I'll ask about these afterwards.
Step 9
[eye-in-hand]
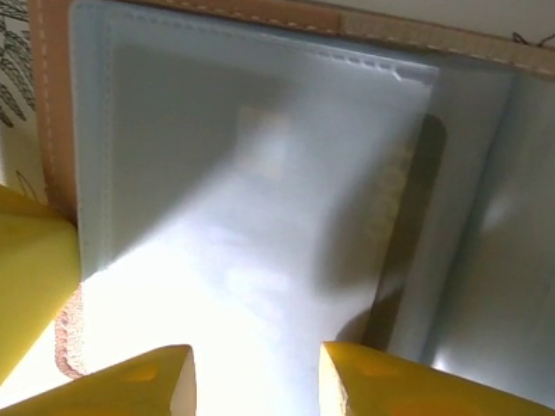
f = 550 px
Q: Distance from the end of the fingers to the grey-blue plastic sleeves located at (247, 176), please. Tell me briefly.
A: About 33 millimeters.
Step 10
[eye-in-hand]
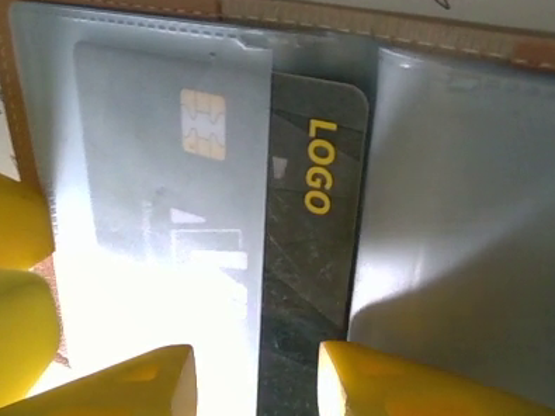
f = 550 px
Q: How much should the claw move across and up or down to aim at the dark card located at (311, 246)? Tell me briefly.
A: Shift it 9 millimeters right and 21 millimeters up.
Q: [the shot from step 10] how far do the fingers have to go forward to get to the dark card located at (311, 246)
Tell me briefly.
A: I'd say 5 millimeters.
